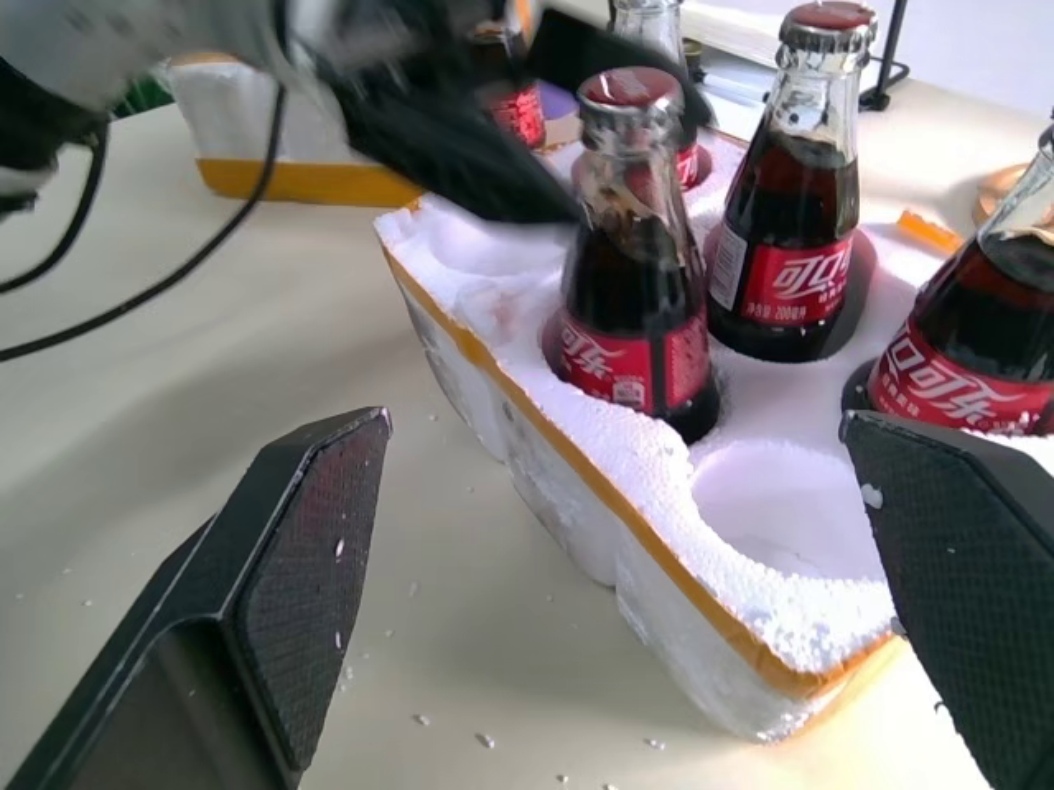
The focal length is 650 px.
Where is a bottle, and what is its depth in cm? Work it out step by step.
Position in the image: (781, 255)
Opposite edges: (738, 169), (858, 189)
Size in pixels = sqrt((858 - 738)**2 + (189 - 169)**2) = 122 px
True size ~ 4.2 cm
Depth = focal length * true size / size in pixels = 650 * 4.2 / 122 = 22.4 cm
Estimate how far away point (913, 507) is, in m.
0.080
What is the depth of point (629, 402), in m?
0.217
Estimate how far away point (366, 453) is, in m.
0.087
